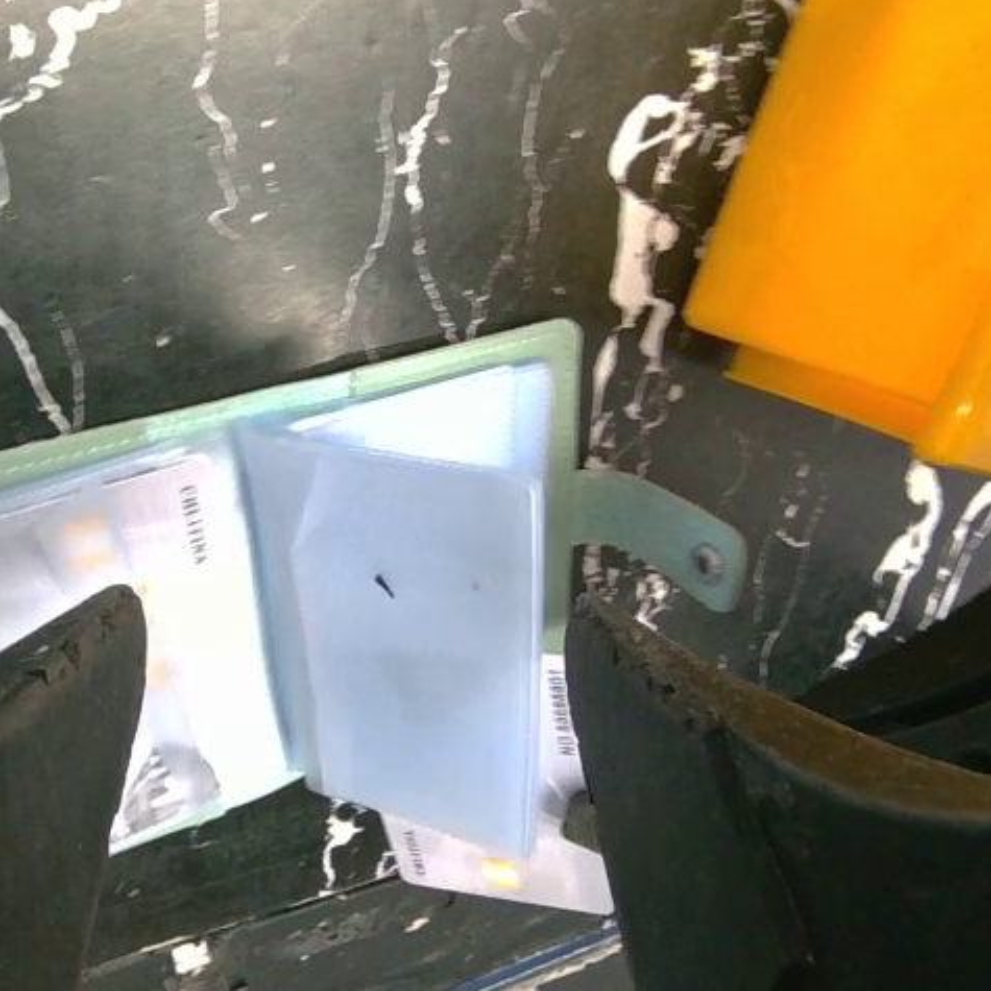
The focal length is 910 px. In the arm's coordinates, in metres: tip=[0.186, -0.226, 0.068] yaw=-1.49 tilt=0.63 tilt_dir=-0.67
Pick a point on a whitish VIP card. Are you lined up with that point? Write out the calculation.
Whitish VIP card: pixel (556, 877)
Spot straight below the gripper: (256, 502)
Offset right in the image ≈ 0.071 m
Offset up in the image ≈ -0.116 m
Image right, in the arm's axes = (cos(yaw), sin(yaw)) = (cos(-1.49), sin(-1.49)) = (0.081, -0.997)
Image up, in the arm's axes = (-sin(yaw), cos(yaw)) = (0.997, 0.081)
Move = offset right × image right + offset up × image up = 0.071 × (0.081, -0.997) + (-0.116) × (0.997, 0.081) = (-0.110, -0.080) m
Goal = tip + move = (0.186, -0.226) + (-0.110, -0.080) = (0.076, -0.306) m
Length of the move = √((-0.110)² + (-0.080)²) = 0.136 m
Lined up (within 0.02 m)? 0.136 ≥ 0.02, so no
